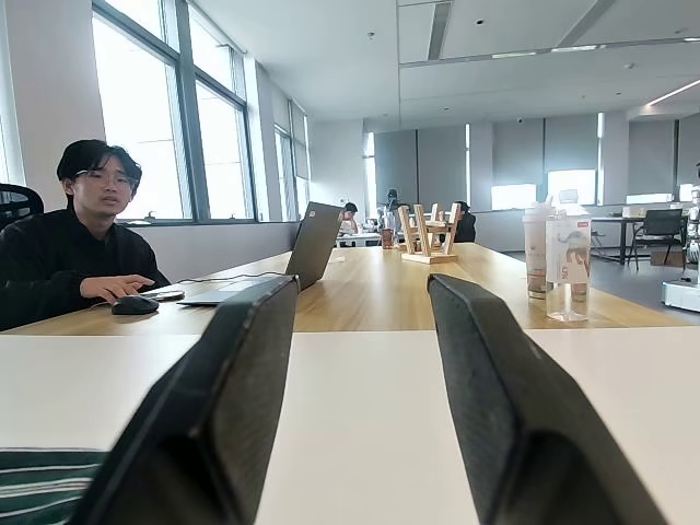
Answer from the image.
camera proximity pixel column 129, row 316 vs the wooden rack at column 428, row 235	pixel column 129, row 316
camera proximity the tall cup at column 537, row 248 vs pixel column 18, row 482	pixel column 18, row 482
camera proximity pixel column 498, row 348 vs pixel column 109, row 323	pixel column 498, row 348
